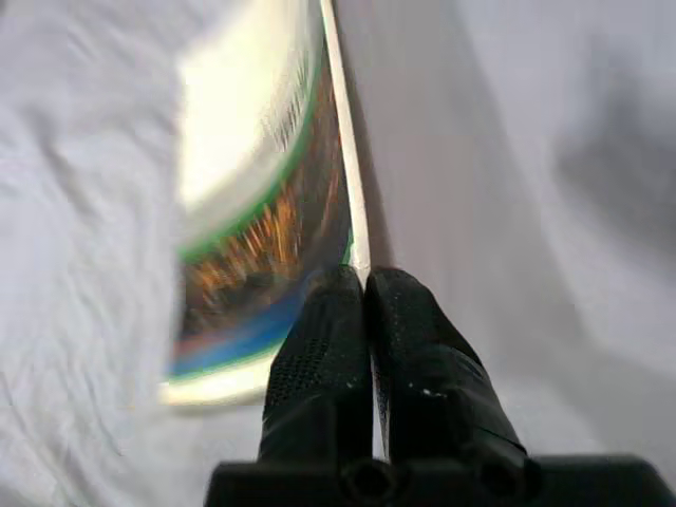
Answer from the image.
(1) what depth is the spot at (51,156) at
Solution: 0.366 metres
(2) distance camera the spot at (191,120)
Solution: 0.283 metres
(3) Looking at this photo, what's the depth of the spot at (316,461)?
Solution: 0.060 metres
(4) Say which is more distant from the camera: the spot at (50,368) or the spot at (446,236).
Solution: The spot at (50,368)
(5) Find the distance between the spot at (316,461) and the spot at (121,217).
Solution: 0.282 metres
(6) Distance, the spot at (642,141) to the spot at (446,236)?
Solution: 0.073 metres
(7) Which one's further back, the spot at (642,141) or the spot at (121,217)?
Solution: The spot at (121,217)
